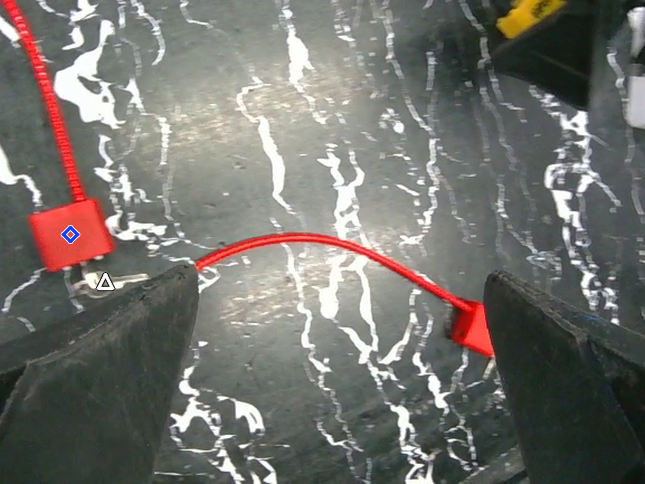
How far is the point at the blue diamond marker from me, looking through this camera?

24.8 centimetres

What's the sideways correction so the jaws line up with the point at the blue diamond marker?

14.0 centimetres to the left

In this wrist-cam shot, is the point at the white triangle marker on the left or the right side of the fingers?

left

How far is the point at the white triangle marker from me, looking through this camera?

27.4 centimetres

